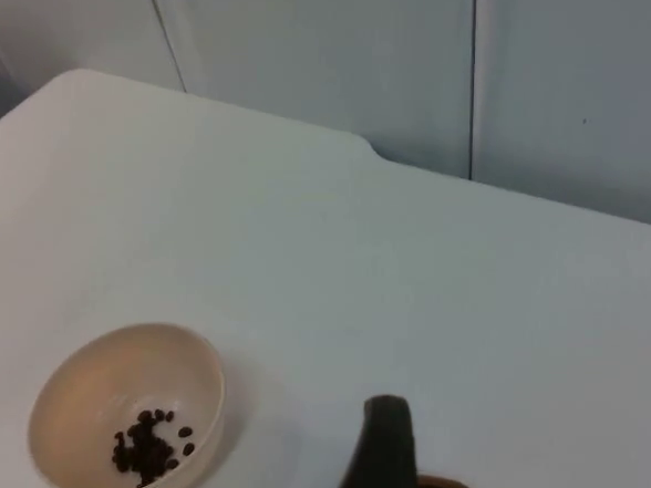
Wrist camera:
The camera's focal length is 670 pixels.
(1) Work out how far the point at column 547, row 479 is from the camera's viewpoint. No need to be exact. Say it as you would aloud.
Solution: Four hundred eighty millimetres
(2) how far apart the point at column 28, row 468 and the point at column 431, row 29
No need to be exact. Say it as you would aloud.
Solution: Five hundred twenty-one millimetres
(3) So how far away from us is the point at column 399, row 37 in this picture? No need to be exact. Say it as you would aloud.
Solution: Six hundred sixty-nine millimetres
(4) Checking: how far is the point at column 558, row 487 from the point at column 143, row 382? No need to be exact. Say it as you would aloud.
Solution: Three hundred thirty-four millimetres
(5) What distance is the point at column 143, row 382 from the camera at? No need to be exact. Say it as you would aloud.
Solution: Five hundred sixty-five millimetres
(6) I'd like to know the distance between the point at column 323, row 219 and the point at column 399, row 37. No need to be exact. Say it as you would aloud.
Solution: One hundred ninety-five millimetres
